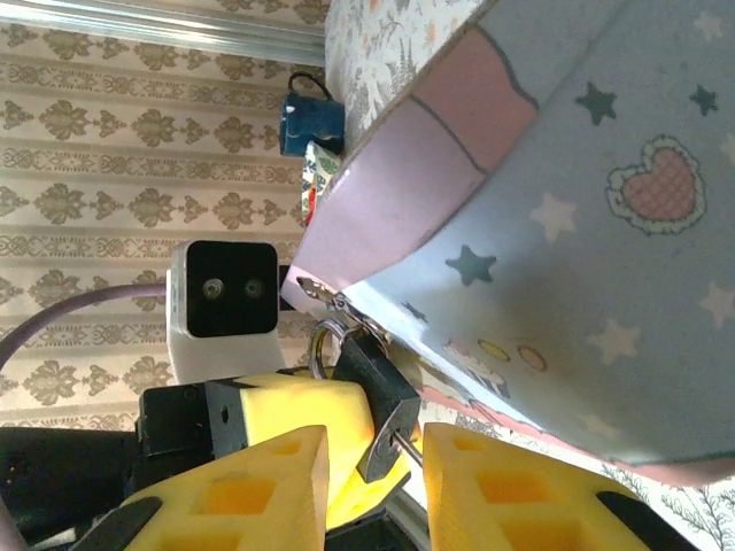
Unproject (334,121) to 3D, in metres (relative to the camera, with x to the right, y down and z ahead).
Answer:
(-0.052, -0.221, 0.643)

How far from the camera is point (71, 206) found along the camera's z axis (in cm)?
71.8

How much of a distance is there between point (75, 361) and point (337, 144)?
0.528 meters

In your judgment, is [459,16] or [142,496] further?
[459,16]

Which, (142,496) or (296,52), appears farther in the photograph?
(296,52)

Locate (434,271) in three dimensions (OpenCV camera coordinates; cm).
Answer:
(1.0, -0.1, 7.4)

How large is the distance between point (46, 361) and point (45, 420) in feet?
0.294

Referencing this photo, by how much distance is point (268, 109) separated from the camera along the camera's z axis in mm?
834

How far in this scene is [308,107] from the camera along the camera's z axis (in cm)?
63.1

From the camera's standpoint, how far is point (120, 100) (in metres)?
0.757

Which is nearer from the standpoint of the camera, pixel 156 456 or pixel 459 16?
pixel 156 456

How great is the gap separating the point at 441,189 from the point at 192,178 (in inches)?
31.51

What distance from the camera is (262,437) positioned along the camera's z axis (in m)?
0.123

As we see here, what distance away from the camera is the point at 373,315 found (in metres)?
0.116

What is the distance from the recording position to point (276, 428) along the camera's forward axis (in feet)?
0.403

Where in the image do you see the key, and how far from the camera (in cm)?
(403, 443), 12.4 cm

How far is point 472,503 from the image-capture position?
62 millimetres

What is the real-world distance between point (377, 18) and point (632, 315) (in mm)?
541
